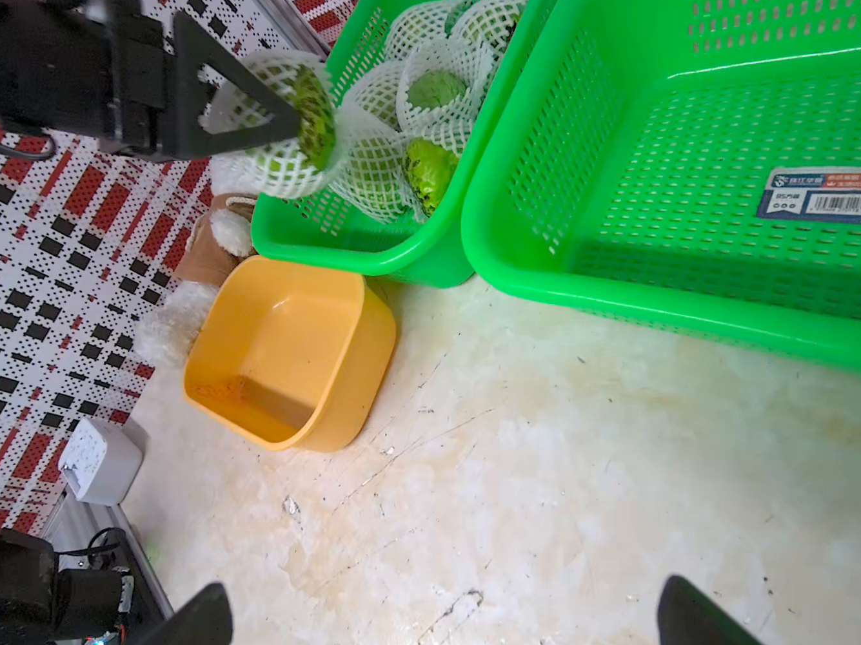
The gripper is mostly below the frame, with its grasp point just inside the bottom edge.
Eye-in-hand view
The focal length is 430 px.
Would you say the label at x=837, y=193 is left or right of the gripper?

right

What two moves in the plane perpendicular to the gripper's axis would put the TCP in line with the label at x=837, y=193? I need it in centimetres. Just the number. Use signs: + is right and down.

[23.0, -5.9]

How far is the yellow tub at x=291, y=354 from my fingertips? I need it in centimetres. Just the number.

42.5

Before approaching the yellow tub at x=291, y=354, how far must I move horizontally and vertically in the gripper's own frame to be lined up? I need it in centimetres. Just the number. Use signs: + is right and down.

[-16.4, 11.7]

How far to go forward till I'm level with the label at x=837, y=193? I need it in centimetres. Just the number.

20.4

